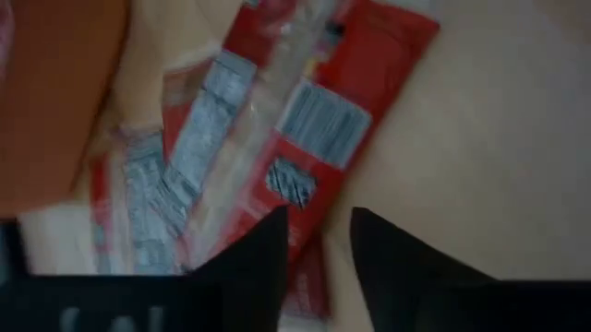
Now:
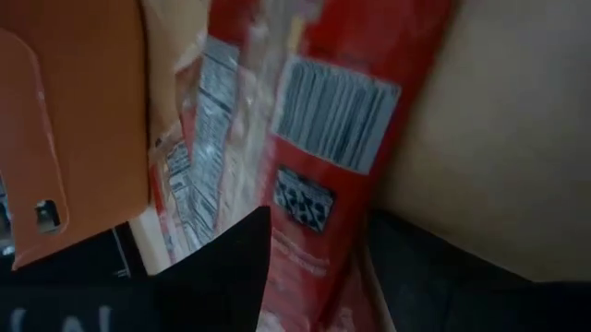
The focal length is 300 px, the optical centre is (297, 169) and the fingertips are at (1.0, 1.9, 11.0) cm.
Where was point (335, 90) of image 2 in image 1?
[330, 110]
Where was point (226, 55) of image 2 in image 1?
[241, 67]
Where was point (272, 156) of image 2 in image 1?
[272, 149]
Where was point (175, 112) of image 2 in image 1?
[157, 105]
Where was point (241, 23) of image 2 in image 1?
[259, 46]
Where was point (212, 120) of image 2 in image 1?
[213, 115]
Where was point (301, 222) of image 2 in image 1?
[288, 199]
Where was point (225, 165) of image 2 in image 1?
[221, 153]
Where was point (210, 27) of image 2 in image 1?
[226, 42]
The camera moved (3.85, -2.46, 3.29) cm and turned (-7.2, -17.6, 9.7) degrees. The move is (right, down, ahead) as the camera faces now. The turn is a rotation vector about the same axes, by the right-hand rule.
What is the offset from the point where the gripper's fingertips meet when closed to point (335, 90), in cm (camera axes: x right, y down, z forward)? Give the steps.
Same point in image 1: (330, 110)
Lens distortion: small
Without the rotation = (330, 110) rotated by (7.2, 17.6, -9.7) degrees = (417, 49)
Parallax in x = 417 − 335 = 82 px
Pixels from centre = 417 − 297 = 120 px
Depth = (focal length × move right − pixels from centre × move ahead) / parallax = (300 × 3.85 − 120 × 3.29) / 82 = (1155 − 394.8) / 82 = 760.2 / 82 = 9.3 cm
Right of the camera = (x − centre x) × depth / focal length = (335 − 297) × 9.3 / 300 = 1.2 cm
Down from the camera = (y − centre y) × depth / focal length = (90 − 169) × 9.3 / 300 = -2.4 cm
From the fingertips = (right, down, depth) − fingertips = (1.2, -2.4, 9.3) − (1.0, 1.9, 11.0) = (0.2, -4.3, -1.7) cm
Between the fingers? no
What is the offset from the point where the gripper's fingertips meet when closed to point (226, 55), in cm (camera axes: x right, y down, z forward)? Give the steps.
Same point in image 1: (241, 67)
Lens distortion: small
Without the rotation = (241, 67) rotated by (7.2, 17.6, -9.7) degrees = (313, 29)
Parallax in x = 313 − 226 = 87 px
Pixels from centre = 313 − 297 = 16 px
Depth = (focal length × move right − pixels from centre × move ahead) / parallax = (300 × 3.85 − 16 × 3.29) / 87 = (1155 − 52.64) / 87 = 1102.36 / 87 = 12.7 cm
Right of the camera = (x − centre x) × depth / focal length = (226 − 297) × 12.7 / 300 = -3.0 cm
Down from the camera = (y − centre y) × depth / focal length = (55 − 169) × 12.7 / 300 = -4.8 cm
From the fingertips = (right, down, depth) − fingertips = (-3.0, -4.8, 12.7) − (1.0, 1.9, 11.0) = (-4.0, -6.7, 1.7) cm
Between the fingers? no
